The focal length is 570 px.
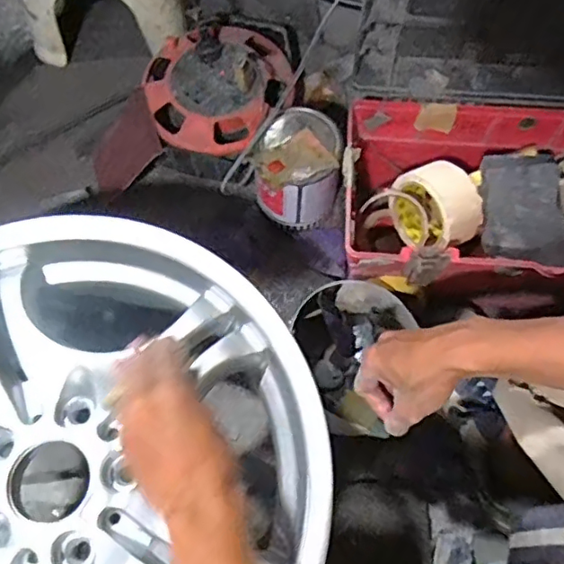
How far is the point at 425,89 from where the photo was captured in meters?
0.642

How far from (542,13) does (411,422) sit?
0.413 metres

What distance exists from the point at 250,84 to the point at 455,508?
556mm

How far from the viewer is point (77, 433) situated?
0.499 metres

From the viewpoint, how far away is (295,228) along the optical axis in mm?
750

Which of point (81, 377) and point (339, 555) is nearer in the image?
point (81, 377)

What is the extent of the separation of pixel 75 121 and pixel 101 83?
0.219 feet

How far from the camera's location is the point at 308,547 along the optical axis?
1.424 feet

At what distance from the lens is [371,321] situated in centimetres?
68.3

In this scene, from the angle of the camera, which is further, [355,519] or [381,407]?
[355,519]

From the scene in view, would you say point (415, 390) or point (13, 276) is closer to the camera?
point (415, 390)

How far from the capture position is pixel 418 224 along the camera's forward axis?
684mm

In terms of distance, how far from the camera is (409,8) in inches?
21.62

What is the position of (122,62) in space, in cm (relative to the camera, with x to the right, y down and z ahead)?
(-22.8, -31.4, 82.1)

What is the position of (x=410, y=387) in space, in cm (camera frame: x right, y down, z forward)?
(10.5, 8.6, 46.6)

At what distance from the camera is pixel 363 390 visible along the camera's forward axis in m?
0.540

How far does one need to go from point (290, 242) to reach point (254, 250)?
49 millimetres

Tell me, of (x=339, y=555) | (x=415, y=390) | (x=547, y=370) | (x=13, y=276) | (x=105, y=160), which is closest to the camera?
(x=547, y=370)

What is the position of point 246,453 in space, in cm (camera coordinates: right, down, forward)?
(-4.1, 19.5, 65.6)

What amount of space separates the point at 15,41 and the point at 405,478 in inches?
32.17

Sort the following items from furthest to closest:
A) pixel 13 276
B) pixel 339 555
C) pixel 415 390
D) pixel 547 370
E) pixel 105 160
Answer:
pixel 105 160 → pixel 339 555 → pixel 13 276 → pixel 415 390 → pixel 547 370

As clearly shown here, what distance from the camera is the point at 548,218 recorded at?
25.21 inches
